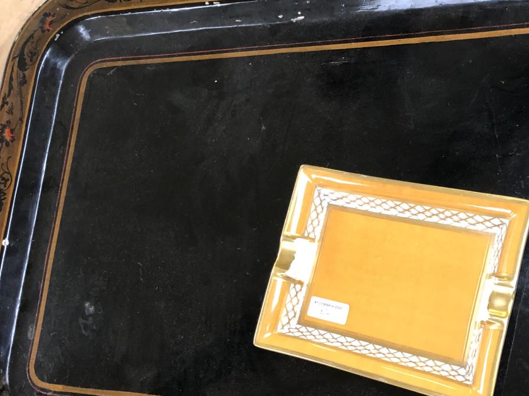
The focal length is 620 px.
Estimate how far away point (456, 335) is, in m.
0.47
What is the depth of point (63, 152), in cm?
60.3
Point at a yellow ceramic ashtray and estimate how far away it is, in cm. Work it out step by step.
Pixel: (395, 283)
Opposite edges: (276, 261), (509, 304)
Span in pixels = √((509 − 276)² + (304 − 261)²) = 237 px
Physical span ≈ 18.5 cm
Distance from the camera = focal length × physical span / span in pixels = 620 × 18.5 / 237 = 48.4 cm
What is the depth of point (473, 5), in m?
0.52
